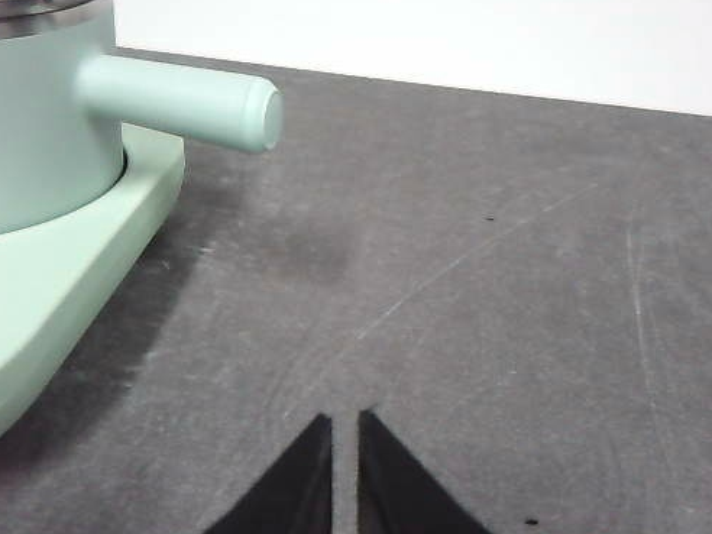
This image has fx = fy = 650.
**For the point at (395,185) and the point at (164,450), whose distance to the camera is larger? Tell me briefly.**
The point at (395,185), I'd say.

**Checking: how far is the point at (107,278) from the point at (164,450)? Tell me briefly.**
3.2 inches

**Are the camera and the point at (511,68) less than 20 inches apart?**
No.

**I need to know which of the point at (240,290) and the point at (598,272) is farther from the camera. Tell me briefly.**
The point at (598,272), by depth.

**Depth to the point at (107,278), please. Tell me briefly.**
Around 11.2 inches.

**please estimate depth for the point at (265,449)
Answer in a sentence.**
The point at (265,449) sits about 10.5 inches away.

